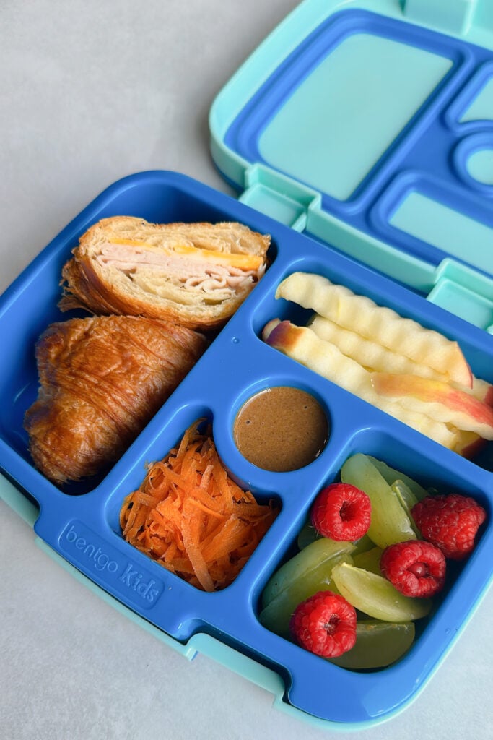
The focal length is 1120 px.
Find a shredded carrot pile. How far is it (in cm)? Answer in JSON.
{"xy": [195, 514], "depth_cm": 45.3}
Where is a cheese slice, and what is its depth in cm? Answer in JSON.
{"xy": [199, 254], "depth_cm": 50.1}
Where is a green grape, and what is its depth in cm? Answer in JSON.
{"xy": [377, 595], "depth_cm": 42.8}
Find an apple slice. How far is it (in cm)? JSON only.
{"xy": [376, 324], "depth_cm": 47.8}
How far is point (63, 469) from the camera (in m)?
0.466
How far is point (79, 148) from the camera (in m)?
0.594
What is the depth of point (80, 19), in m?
0.637
